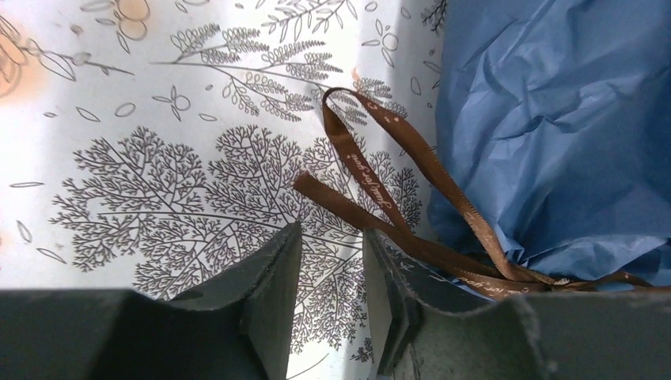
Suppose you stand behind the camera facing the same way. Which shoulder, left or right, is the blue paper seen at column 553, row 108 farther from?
left
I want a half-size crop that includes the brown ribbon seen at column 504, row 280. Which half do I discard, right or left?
left
